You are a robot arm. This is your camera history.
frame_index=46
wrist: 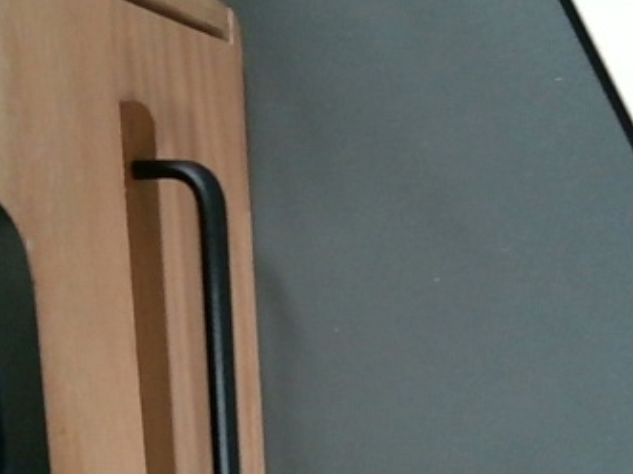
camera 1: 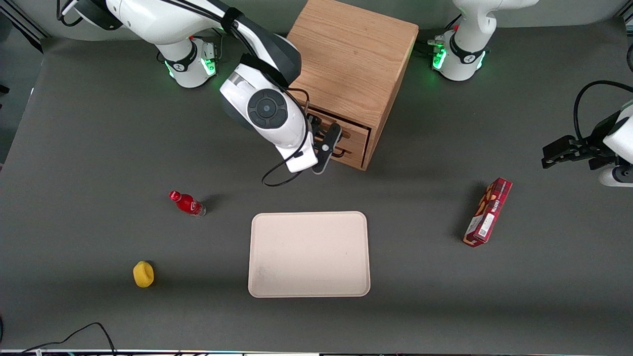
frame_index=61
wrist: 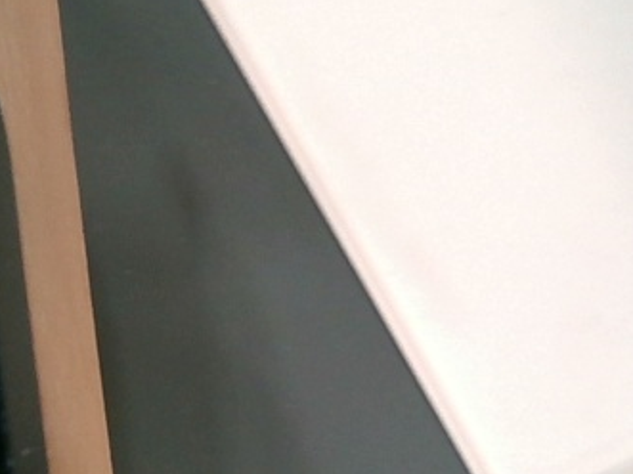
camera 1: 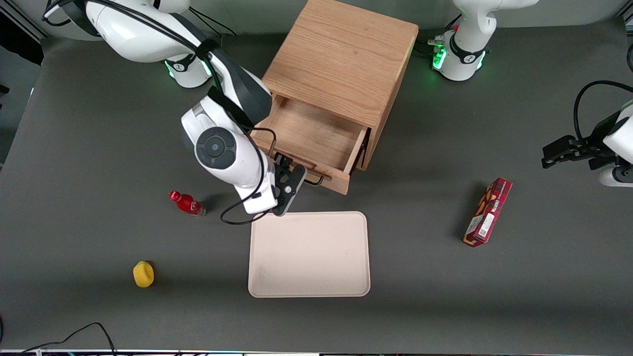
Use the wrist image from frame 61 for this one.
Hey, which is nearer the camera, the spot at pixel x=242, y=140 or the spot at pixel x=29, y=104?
The spot at pixel x=29, y=104
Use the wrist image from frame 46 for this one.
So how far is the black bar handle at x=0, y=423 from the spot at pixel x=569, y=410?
About 12.2 inches
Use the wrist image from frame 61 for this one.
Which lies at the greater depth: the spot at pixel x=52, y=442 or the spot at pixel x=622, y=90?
The spot at pixel x=622, y=90
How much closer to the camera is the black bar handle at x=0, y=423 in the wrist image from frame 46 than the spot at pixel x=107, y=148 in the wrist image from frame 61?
10.9 inches
